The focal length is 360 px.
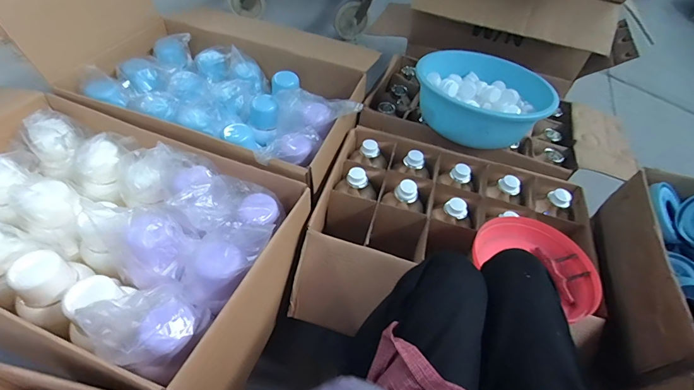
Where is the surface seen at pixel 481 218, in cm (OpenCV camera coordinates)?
(31.8, 5.6, 85.1)

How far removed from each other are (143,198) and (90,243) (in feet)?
0.423

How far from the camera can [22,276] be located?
2.021ft

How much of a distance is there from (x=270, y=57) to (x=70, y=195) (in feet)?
2.176

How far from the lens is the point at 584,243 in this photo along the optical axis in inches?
30.16

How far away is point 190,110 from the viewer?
890 mm

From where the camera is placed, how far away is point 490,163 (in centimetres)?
93.5

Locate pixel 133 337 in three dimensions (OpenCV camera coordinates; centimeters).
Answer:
(-30.7, 20.5, 51.8)

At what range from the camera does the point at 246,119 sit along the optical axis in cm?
99.6

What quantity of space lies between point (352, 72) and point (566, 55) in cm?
70.5

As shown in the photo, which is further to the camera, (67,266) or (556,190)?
(556,190)

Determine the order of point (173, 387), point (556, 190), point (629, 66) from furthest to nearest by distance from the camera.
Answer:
point (629, 66), point (556, 190), point (173, 387)

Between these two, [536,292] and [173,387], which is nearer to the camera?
[536,292]

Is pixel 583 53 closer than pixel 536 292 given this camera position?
No

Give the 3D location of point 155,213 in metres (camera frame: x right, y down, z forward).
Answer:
(-0.342, 0.033, 0.644)

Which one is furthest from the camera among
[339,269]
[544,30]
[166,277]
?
[544,30]

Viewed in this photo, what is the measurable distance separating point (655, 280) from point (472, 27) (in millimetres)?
858

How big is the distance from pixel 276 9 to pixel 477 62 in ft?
3.861

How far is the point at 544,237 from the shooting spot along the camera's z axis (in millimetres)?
756

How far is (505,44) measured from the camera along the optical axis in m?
1.214

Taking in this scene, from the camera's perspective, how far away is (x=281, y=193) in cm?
77.7

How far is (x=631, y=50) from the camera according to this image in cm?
113.3

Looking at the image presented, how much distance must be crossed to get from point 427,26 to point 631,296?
1010 mm
